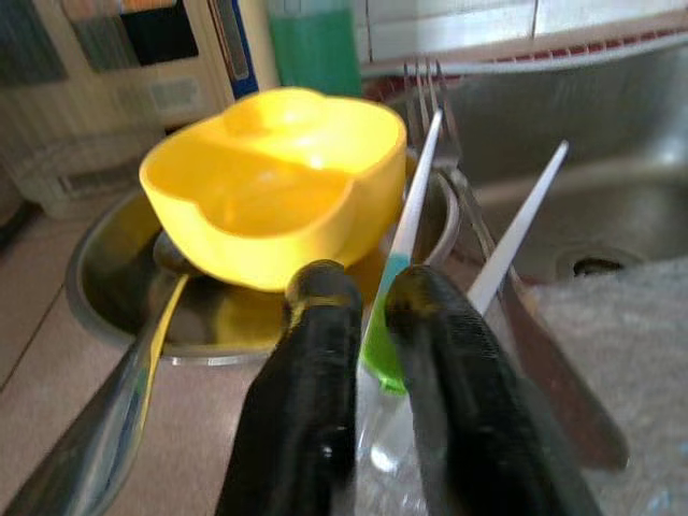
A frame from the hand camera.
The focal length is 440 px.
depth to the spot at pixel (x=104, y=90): 26.7 centimetres
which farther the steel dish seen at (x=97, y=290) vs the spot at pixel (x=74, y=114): the spot at pixel (x=74, y=114)
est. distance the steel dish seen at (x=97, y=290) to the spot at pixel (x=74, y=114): 14.8 centimetres
